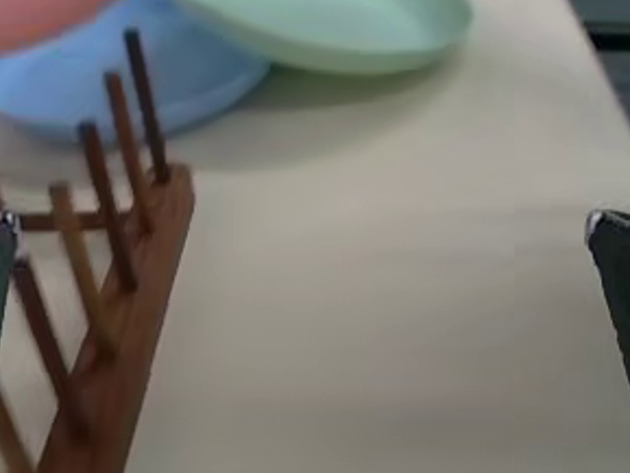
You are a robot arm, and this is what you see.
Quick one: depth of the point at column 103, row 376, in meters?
Approx. 0.319 m
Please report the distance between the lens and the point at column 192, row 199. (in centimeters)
Approx. 41.5 cm
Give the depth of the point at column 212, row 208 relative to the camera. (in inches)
Approx. 16.3 in
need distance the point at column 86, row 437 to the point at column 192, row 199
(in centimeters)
Approx. 14.8 cm
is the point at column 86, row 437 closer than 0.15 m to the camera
No
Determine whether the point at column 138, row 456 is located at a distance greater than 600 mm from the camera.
No
